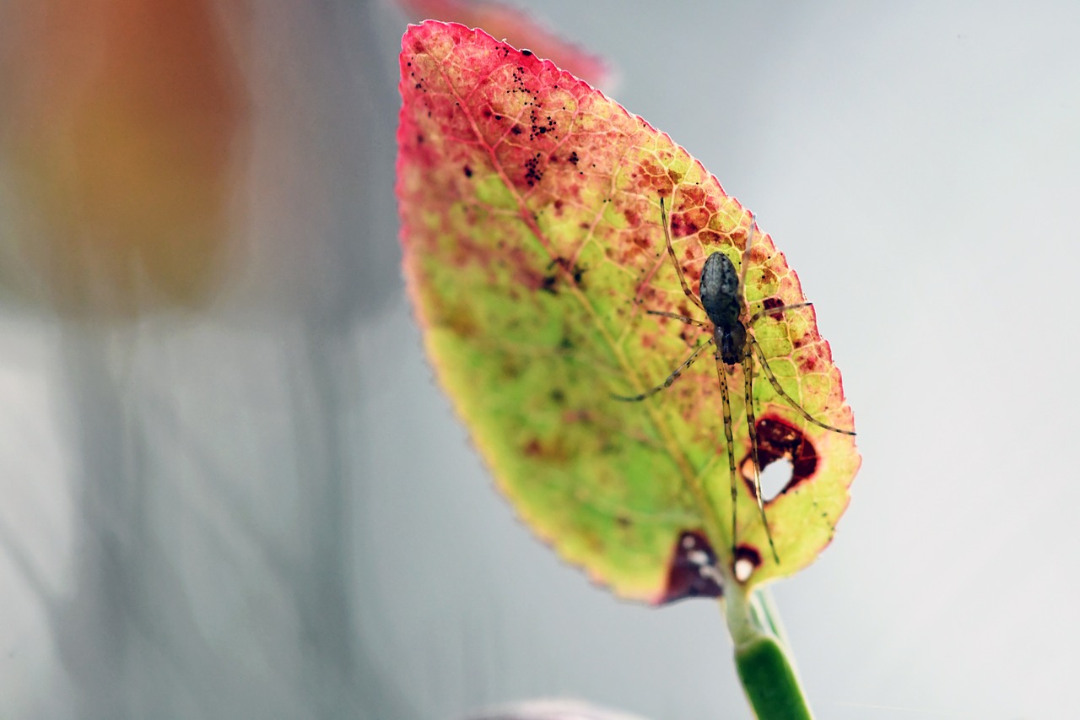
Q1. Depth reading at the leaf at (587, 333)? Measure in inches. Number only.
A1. 1.4

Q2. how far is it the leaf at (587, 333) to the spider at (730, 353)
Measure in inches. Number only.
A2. 0.3

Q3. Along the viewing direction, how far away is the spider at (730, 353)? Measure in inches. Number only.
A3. 1.6

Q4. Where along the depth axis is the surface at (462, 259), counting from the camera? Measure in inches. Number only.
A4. 1.3

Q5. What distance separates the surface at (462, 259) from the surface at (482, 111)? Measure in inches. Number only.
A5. 0.2

